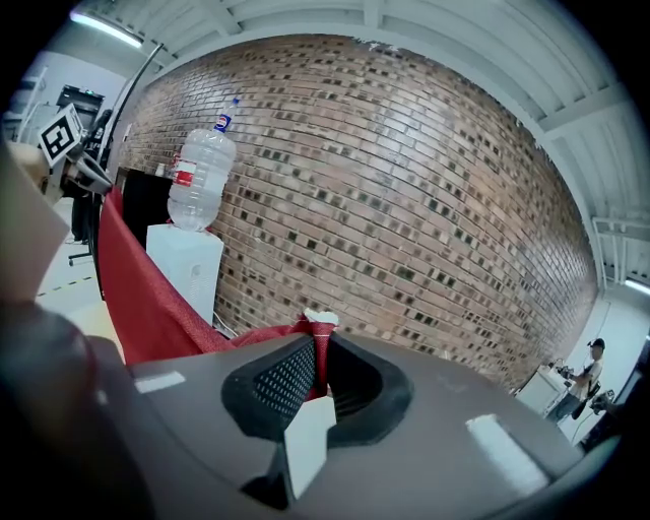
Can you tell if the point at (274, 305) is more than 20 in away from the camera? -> Yep
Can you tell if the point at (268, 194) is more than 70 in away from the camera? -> Nope
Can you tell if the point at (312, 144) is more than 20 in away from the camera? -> Yep
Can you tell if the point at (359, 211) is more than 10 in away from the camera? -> Yep
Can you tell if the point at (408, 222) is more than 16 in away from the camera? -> Yep
